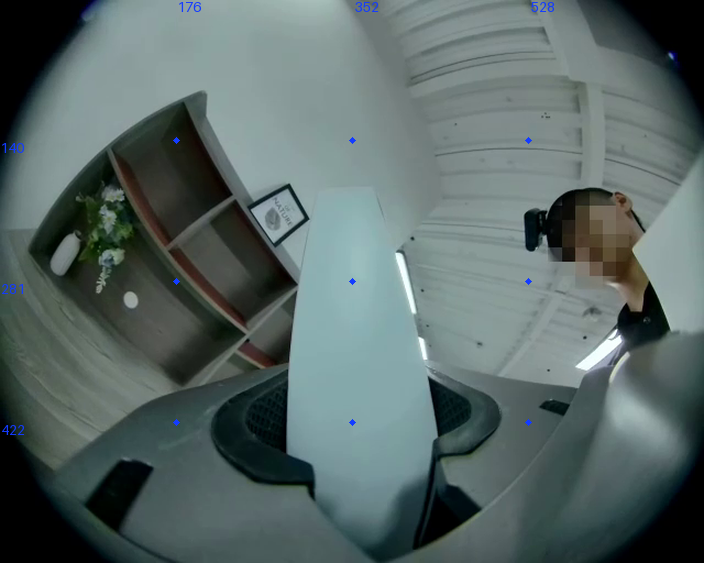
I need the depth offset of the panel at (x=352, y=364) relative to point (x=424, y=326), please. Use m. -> -3.346
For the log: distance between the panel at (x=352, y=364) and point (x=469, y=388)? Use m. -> 0.063
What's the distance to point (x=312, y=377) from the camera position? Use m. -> 0.085
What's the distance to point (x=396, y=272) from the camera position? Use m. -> 0.117
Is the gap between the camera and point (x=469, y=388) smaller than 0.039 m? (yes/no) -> no
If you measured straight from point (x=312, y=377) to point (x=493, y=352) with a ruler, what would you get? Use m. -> 3.727
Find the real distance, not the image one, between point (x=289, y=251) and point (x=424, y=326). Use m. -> 3.527
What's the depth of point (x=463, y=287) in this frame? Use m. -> 2.071
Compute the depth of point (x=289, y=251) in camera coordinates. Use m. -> 0.594
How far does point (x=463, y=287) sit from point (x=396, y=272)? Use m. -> 2.456
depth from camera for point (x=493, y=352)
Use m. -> 2.424
